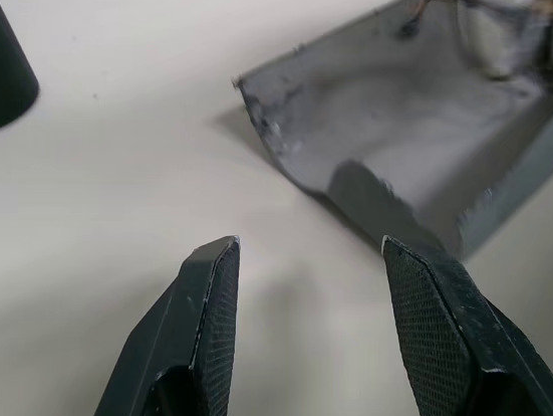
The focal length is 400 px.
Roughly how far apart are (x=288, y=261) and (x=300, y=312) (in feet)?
0.073

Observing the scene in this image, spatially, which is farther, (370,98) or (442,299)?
(370,98)

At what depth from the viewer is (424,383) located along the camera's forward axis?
0.248ft

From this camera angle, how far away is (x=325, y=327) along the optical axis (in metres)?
0.130

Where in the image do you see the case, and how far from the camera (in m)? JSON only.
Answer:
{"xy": [405, 122], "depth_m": 0.201}

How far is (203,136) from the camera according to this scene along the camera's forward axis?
7.68 inches

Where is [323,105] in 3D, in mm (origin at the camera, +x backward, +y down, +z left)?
(-204, -53, -24)

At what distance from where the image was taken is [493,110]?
0.207 metres

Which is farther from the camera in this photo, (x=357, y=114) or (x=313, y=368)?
(x=357, y=114)

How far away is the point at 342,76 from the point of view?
0.210 meters

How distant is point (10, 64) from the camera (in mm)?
204

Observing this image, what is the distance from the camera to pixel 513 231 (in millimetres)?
159

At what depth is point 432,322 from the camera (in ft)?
0.233

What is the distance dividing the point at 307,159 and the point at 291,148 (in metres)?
0.010

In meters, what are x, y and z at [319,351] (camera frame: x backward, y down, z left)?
(-0.121, 0.044, -0.013)

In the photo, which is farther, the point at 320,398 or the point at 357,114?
the point at 357,114

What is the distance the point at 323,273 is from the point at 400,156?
2.95 inches

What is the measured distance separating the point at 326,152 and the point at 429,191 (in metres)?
0.049
